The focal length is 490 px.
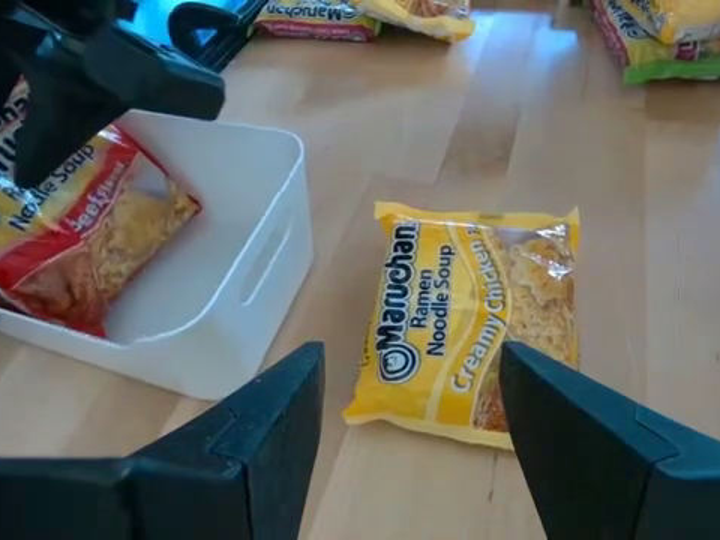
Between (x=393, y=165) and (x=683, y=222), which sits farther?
(x=393, y=165)

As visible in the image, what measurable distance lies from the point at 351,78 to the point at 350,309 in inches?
10.27

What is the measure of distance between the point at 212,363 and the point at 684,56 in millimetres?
421

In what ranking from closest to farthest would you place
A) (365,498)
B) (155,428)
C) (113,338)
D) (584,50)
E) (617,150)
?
(365,498) → (155,428) → (113,338) → (617,150) → (584,50)

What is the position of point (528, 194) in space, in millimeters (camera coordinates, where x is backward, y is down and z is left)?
(-344, -54, -120)

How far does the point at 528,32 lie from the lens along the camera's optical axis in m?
0.48

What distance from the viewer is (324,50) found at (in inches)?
19.62

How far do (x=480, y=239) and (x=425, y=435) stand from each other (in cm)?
11.3

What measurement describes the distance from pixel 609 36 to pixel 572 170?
17.3cm

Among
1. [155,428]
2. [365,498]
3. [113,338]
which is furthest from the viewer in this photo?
[113,338]

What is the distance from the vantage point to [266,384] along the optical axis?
82mm

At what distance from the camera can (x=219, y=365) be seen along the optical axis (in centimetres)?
23.6

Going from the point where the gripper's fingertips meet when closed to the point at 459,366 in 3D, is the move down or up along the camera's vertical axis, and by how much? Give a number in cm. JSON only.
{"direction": "down", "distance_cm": 2.6}

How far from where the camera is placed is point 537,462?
0.09 meters

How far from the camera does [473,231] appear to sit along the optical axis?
0.923 ft

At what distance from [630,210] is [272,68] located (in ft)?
1.16

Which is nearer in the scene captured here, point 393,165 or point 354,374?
point 354,374

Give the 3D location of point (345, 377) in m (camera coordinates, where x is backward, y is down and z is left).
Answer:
(-0.270, 0.060, 0.008)

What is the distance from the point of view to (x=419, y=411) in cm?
22.9

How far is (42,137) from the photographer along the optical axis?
0.23m

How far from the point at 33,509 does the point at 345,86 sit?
0.46 m

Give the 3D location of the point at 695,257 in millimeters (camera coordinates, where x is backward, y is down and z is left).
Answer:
(-296, -8, -208)

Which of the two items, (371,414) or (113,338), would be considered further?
(113,338)

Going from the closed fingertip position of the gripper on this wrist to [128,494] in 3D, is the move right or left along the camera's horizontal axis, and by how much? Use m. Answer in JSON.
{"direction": "left", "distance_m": 0.029}

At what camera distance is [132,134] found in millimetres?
311

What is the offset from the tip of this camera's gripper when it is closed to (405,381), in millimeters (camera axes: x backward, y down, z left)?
(-122, 33, -11)

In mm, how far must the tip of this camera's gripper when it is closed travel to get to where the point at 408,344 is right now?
135
